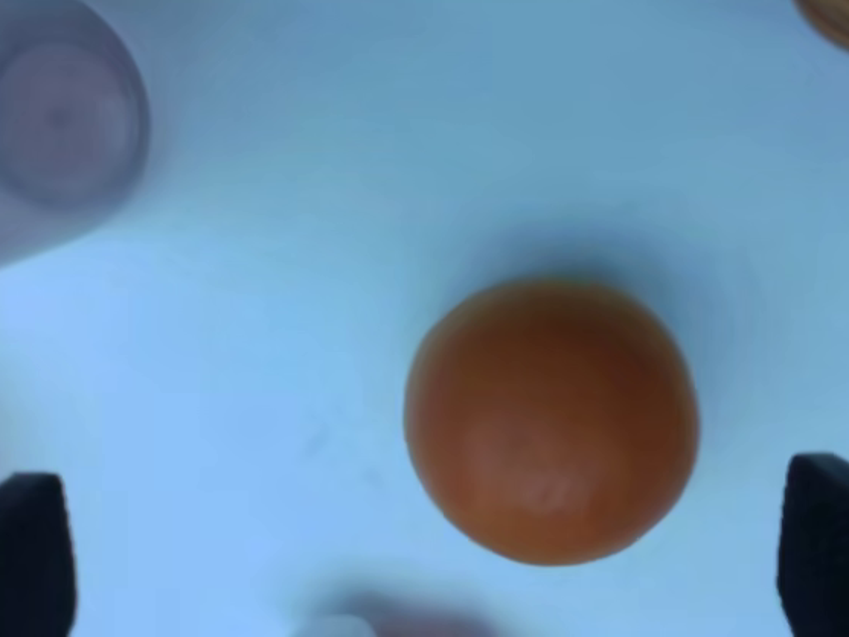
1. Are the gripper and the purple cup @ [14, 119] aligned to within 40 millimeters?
no
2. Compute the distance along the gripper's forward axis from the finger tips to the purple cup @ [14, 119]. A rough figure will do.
around 6 centimeters
